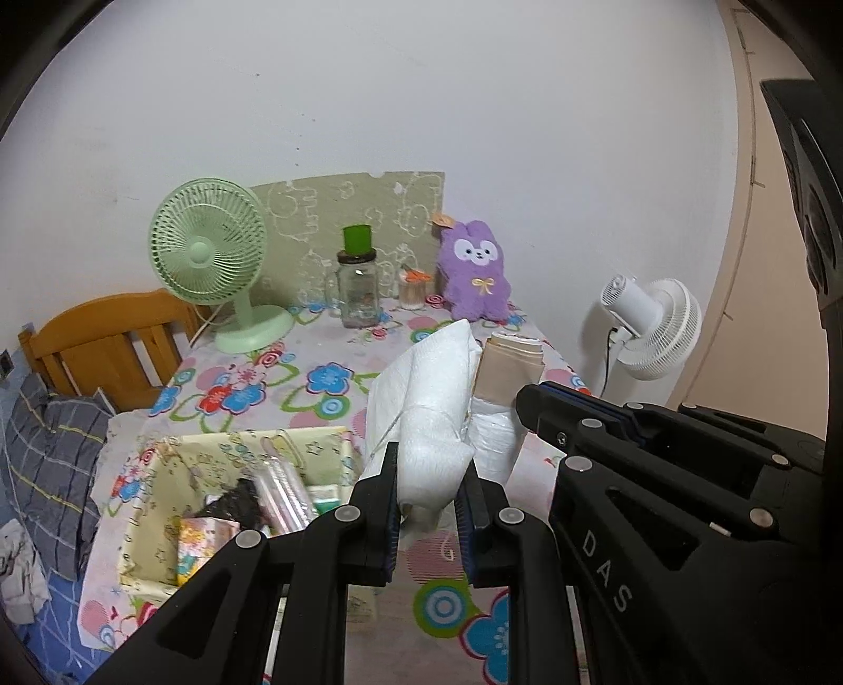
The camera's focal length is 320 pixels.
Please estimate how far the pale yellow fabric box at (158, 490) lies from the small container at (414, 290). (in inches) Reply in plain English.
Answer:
The actual distance between the pale yellow fabric box at (158, 490) and the small container at (414, 290) is close to 22.1 in.
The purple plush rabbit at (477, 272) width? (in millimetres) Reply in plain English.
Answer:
The real width of the purple plush rabbit at (477, 272) is roughly 137 mm.
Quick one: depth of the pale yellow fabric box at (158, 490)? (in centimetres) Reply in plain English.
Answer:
In this image, the depth of the pale yellow fabric box at (158, 490) is roughly 20.2 cm.
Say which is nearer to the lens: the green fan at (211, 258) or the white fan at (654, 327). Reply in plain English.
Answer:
In this photo, of the green fan at (211, 258) and the white fan at (654, 327), the one closer to the camera is the green fan.
